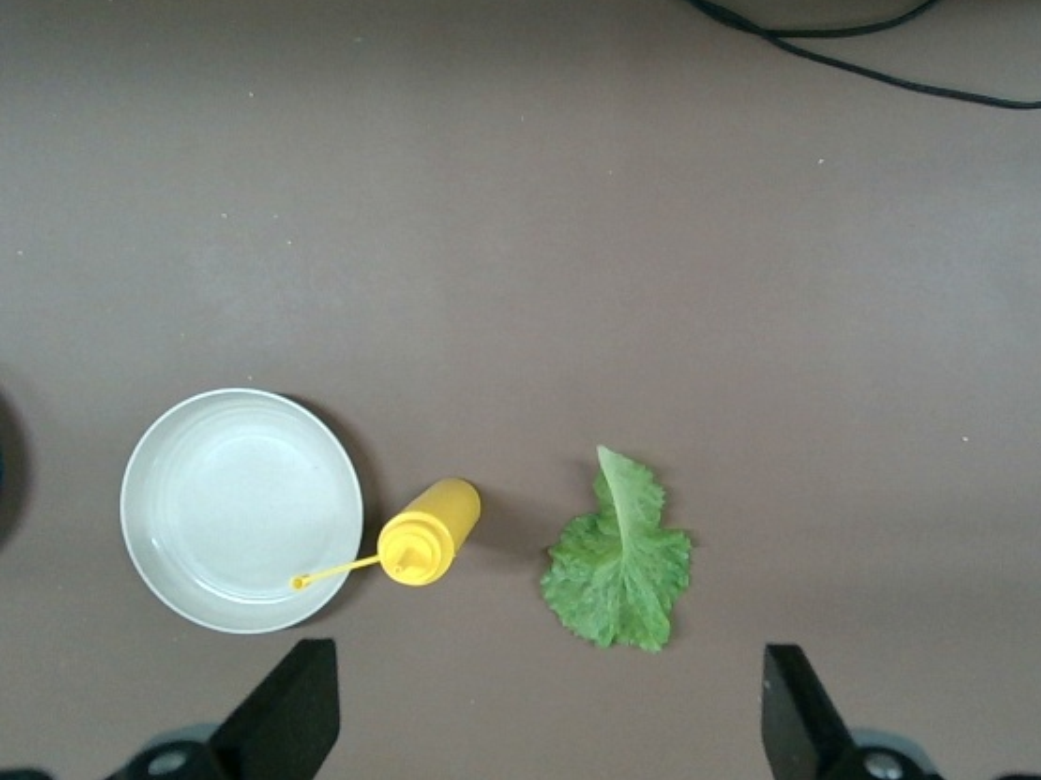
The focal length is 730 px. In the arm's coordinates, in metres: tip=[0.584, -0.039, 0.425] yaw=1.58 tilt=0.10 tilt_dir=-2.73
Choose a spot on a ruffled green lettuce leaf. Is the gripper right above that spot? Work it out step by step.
Ruffled green lettuce leaf: at (619, 565)
Going straight down, the gripper lands at: (607, 465)
Offset right in the picture ≈ 0.008 m
Offset up in the picture ≈ -0.082 m
Picture right, in the arm's axes = (cos(yaw), sin(yaw)) = (cos(1.58), sin(1.58)) = (-0.009, 1.000)
Picture up, in the arm's axes = (-sin(yaw), cos(yaw)) = (-1.000, -0.009)
Move = offset right · picture right + offset up · picture up = 0.008 · (-0.009, 1.000) + (-0.082) · (-1.000, -0.009) = (0.082, 0.009) m
Goal = tip + move = (0.584, -0.039) + (0.082, 0.009) = (0.666, -0.030) m
Length of the move = √(0.082² + 0.009²) = 0.082 m
Lined up (within 0.02 m)? 0.082 ≥ 0.02, so no
